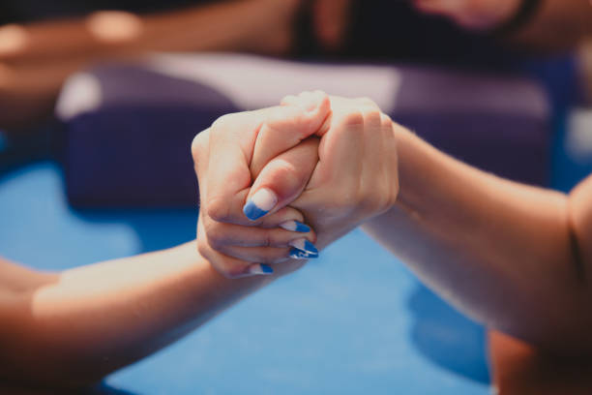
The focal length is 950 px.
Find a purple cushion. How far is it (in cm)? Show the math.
Location: (200, 90)
Opposite edges: (65, 129), (545, 109)
Span in the image = sqrt((545 - 65)^2 + (129 - 109)^2) = 480 px
Physical span: about 48.0 cm
Depth = focal length * physical span / span in the image = 950 * 48.0 / 480 = 95.0 cm
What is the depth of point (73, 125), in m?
0.94
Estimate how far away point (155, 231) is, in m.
0.90
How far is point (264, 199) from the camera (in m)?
0.50
